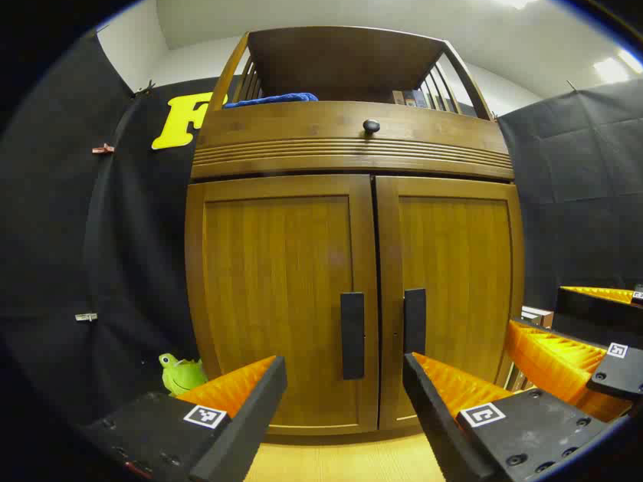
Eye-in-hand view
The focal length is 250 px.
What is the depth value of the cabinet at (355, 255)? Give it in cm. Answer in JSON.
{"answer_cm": 33.4}
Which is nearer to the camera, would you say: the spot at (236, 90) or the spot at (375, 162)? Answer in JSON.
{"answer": "spot at (375, 162)"}
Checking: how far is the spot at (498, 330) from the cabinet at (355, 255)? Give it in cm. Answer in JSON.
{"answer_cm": 29.9}
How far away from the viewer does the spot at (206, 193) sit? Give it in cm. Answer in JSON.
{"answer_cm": 33.2}
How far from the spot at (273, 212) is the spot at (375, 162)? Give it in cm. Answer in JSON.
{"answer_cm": 17.1}
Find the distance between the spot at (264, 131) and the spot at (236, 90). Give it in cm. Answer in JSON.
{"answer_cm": 30.4}
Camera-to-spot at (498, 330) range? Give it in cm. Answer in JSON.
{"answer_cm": 31.4}
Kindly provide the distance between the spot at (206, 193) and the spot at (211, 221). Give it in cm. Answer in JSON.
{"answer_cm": 4.8}
